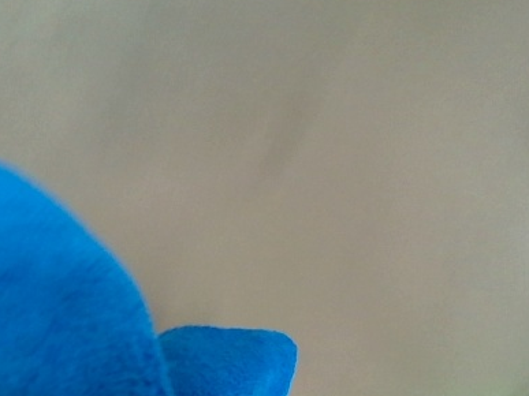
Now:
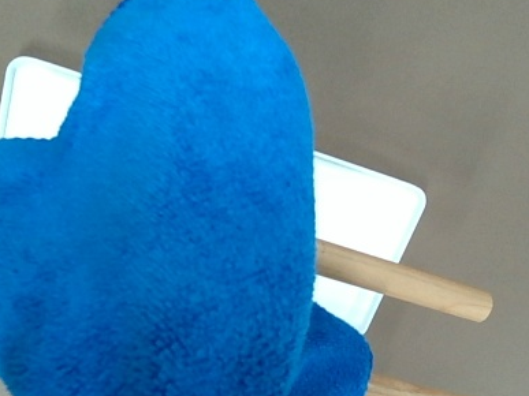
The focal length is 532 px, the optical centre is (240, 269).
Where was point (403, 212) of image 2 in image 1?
hidden
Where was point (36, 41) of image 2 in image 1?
out of view
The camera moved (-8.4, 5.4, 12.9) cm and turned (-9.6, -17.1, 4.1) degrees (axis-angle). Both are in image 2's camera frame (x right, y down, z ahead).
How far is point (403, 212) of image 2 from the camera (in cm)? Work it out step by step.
In image 1: hidden, so can't triangulate
Depth ≈ 31.5 cm
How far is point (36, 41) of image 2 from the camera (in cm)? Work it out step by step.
In image 1: out of view, so can't triangulate
Depth ≈ 26.7 cm
